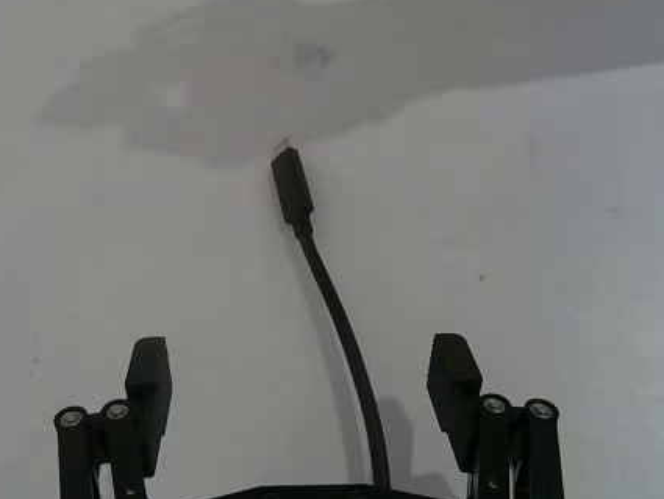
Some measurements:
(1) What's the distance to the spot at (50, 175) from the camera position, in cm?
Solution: About 27.2 centimetres.
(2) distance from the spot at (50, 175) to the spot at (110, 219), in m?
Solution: About 0.043 metres.
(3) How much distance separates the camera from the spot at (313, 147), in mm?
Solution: About 250 millimetres.
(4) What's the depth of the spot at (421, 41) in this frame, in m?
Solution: About 0.262 metres.
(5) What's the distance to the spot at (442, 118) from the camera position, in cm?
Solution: About 24.4 centimetres.
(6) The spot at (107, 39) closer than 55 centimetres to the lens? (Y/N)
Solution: Y.
